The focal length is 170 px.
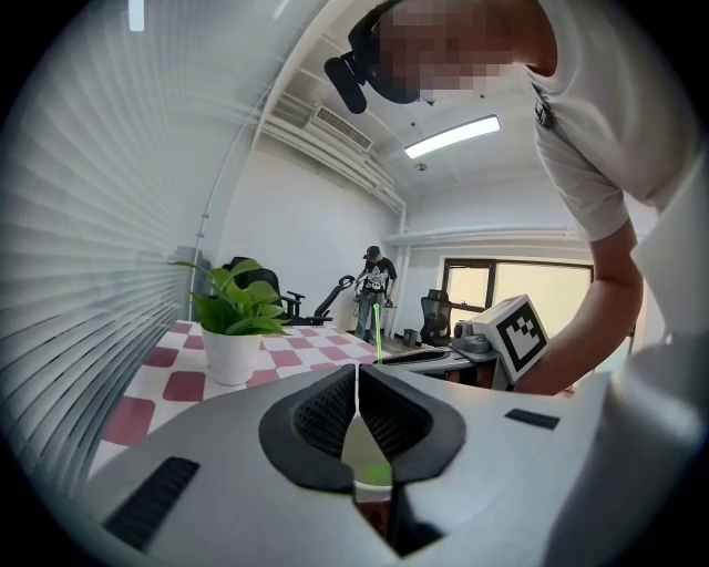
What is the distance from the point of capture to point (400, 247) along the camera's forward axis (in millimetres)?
3348

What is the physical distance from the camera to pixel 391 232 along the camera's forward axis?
357.1 centimetres

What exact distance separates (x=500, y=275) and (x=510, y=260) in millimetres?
300

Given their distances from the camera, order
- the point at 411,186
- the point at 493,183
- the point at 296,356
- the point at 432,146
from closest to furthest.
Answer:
the point at 296,356 → the point at 432,146 → the point at 493,183 → the point at 411,186

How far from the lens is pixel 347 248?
2.815m

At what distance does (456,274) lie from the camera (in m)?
2.795

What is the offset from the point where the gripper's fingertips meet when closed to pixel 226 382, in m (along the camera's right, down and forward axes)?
(-0.232, 0.120, 0.111)

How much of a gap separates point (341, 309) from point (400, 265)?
149.7 centimetres

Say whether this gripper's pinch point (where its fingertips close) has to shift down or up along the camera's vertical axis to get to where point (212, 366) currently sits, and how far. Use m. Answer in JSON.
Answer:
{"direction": "down", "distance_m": 0.088}

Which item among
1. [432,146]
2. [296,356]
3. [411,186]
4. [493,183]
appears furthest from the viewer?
[411,186]

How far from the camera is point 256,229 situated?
6.071ft

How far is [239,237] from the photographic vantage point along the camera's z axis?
5.654ft

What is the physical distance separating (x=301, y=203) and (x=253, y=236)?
2.771 feet

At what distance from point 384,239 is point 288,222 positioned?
193.5cm

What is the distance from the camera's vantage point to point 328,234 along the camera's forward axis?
2557 millimetres

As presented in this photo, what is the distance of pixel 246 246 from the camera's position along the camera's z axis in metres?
1.794

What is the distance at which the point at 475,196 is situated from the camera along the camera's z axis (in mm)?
2291

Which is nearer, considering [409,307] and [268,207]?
[268,207]

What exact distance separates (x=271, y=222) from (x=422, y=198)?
281.3 centimetres

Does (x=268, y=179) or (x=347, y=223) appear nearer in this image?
(x=268, y=179)

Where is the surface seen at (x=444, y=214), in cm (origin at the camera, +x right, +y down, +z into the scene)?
(160.6, -125.0, 269.0)

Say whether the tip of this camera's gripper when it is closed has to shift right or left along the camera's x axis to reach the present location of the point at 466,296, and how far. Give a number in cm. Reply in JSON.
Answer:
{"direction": "right", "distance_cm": 197.3}

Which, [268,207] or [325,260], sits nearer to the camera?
[268,207]

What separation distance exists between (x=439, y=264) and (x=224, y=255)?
3.318 meters

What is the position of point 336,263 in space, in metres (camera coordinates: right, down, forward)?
(-0.323, -0.330, 2.702)

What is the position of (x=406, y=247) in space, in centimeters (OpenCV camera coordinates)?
(101.6, -72.6, 327.3)

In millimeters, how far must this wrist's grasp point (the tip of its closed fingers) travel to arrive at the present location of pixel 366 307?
2239
